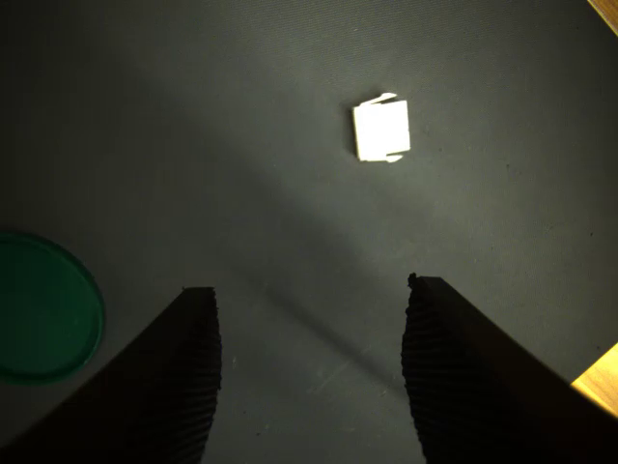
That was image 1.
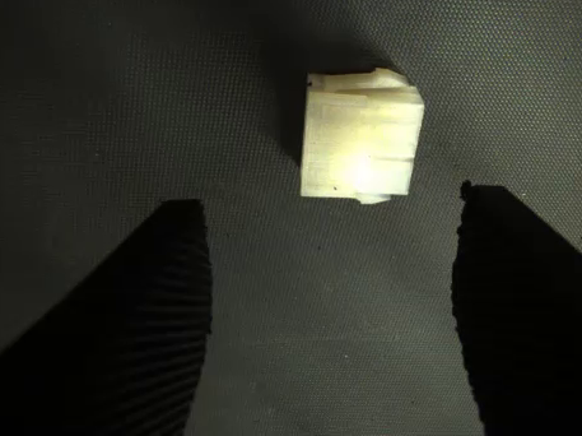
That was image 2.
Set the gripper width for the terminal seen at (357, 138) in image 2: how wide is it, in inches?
0.9 inches
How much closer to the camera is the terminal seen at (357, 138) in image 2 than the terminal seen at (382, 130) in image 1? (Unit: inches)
3.9 inches
